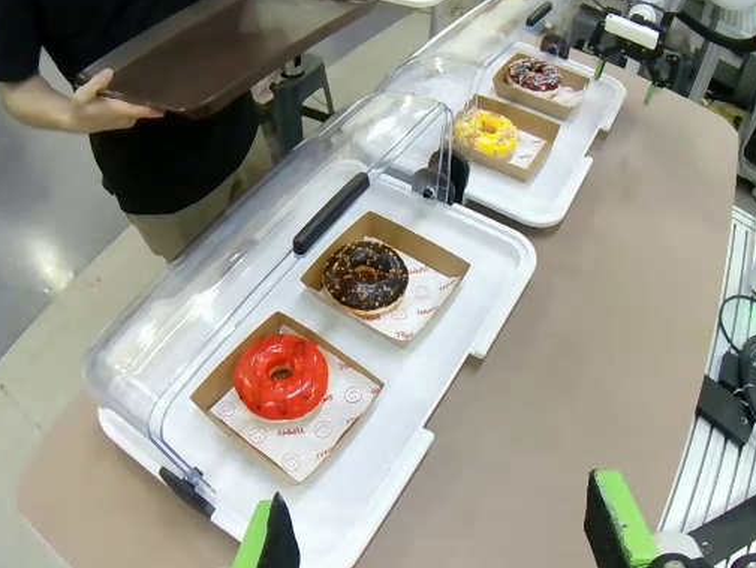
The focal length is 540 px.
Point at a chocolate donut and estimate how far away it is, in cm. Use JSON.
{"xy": [366, 276], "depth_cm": 58.5}
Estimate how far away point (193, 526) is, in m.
0.47
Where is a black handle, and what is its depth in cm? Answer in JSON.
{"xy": [358, 183], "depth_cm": 42.2}
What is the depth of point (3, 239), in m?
1.80
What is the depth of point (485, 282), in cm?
61.1
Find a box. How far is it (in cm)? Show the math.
Pixel: (425, 298)
Endpoints: (332, 244), (441, 308)
Size in pixels = √((441 - 332)² + (308 - 244)²) = 126 px
True size ≈ 14.3 cm
Distance from the camera = focal length × true size / size in pixels = 540 × 14.3 / 126 = 61.3 cm
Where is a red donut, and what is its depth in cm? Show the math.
Pixel: (282, 370)
Endpoints: (234, 377), (327, 377)
Size in pixels = 327 - 234 = 93 px
True size ≈ 9.0 cm
Distance from the camera = focal length × true size / size in pixels = 540 × 9.0 / 93 = 52.3 cm
